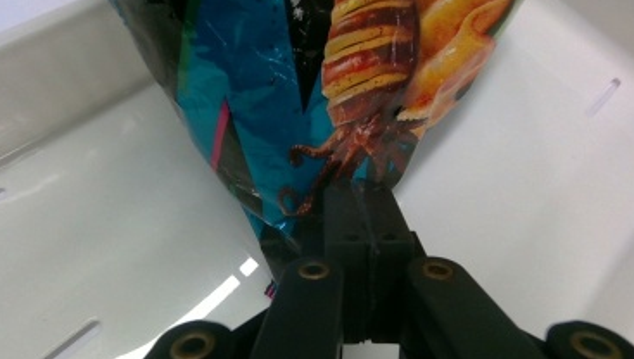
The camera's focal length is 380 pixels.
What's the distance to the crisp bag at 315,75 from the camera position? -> 83 mm
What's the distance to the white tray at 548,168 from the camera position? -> 157 mm
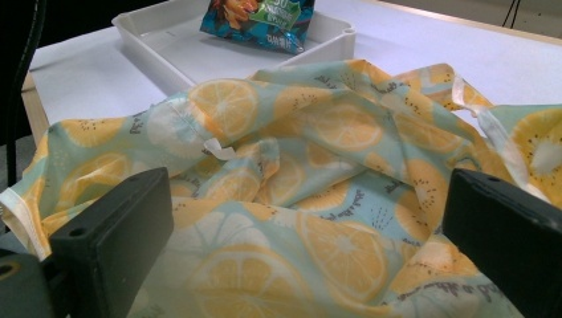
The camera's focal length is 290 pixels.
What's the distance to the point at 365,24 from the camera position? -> 428 mm
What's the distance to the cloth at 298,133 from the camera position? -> 216 mm
